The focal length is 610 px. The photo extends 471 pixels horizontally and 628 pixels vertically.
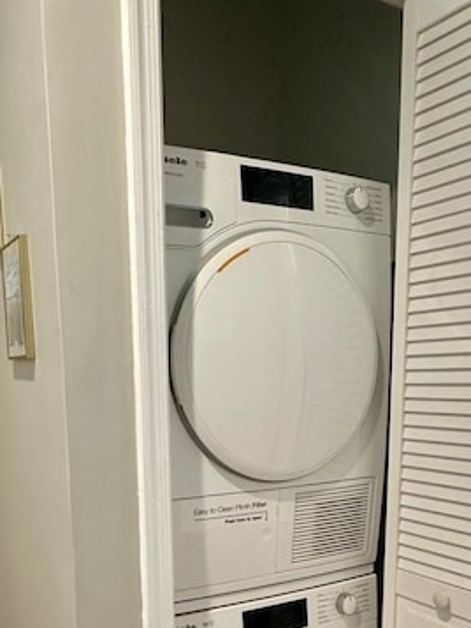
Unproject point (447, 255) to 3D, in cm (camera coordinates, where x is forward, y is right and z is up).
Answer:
(126, 40, 9)

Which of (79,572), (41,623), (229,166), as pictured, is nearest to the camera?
(79,572)

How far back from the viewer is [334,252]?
134 centimetres

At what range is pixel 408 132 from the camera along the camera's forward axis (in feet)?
4.55

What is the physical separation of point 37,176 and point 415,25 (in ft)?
2.71

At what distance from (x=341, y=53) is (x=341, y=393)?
3.40 ft

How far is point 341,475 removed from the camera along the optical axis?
1.31m

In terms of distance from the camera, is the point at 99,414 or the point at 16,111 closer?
the point at 99,414

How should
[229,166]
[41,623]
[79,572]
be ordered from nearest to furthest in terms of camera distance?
1. [79,572]
2. [41,623]
3. [229,166]

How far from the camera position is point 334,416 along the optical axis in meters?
1.26

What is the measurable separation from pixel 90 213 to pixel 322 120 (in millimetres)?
1175

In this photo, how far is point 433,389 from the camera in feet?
4.09

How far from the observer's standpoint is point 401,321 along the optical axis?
4.38 ft

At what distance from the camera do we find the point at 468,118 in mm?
1260

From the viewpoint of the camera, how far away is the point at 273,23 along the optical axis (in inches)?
85.9

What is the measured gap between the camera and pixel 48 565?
974 mm

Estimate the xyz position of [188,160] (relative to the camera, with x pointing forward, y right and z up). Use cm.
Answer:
(119, -9, 25)

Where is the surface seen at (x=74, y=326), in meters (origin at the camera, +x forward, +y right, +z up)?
(0.90, -0.24, -0.03)

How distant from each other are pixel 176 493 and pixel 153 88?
65cm

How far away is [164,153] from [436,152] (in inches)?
21.1

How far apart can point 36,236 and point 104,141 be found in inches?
6.7

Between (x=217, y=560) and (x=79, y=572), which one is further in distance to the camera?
(x=217, y=560)

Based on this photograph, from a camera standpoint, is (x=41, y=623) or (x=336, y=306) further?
(x=336, y=306)
